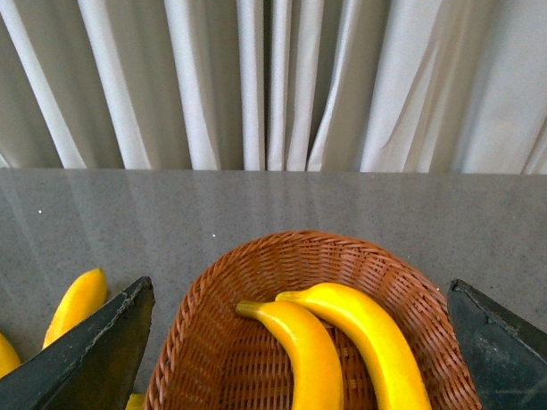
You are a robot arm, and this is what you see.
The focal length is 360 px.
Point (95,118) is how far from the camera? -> Approx. 67.3 centimeters.
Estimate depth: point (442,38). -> Approx. 51.0 centimeters.
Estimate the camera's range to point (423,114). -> Approx. 58.1 centimeters.
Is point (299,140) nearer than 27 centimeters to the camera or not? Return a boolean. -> False
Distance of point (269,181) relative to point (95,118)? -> Approx. 35.7 centimeters.
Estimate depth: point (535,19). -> Approx. 50.1 centimeters.
